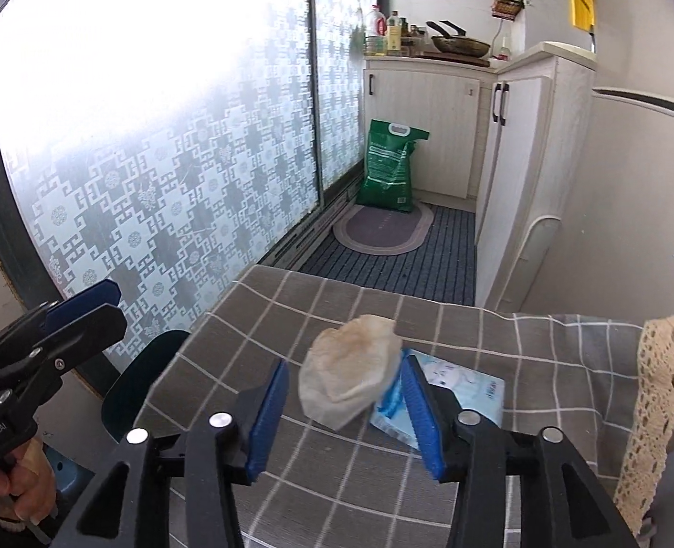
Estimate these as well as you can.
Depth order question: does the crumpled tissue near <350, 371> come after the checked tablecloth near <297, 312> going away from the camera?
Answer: no
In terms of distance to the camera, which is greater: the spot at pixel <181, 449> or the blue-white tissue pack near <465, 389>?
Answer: the blue-white tissue pack near <465, 389>
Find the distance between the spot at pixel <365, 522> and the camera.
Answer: 10.7 cm
